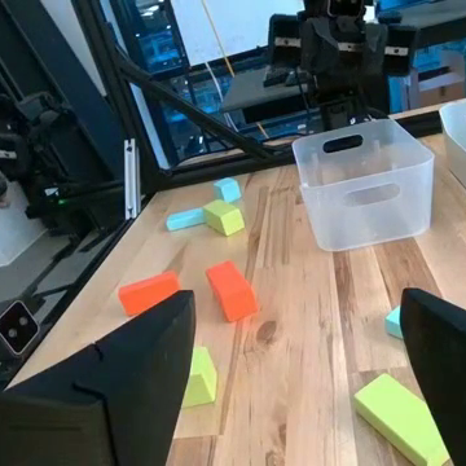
Prompt: For an observer way out past the red-orange block at column 231, row 285 and the lime green bar at column 391, row 408, facing the camera, which would be the foreground object, the lime green bar at column 391, row 408 or the red-orange block at column 231, row 285?
Response: The red-orange block

Prompt: Name the side of the lime green bar at column 391, row 408 where the small green block at column 201, row 387 isn't, right or left.
Response: Right

Prompt: To make the lime green bar at column 391, row 408 bump the small green block at column 201, row 387 by a sideways shove, should the shove go rightward or leftward, as the camera sees it?
Response: Leftward

Prompt: Dragging both straight at the camera, does the red-orange block at column 231, row 285 reach it after the lime green bar at column 391, row 408?
Response: Yes

Prompt: Reading the picture downward from its upper edge, which comes last, the red-orange block at column 231, row 285 or the lime green bar at column 391, row 408?
Response: The lime green bar

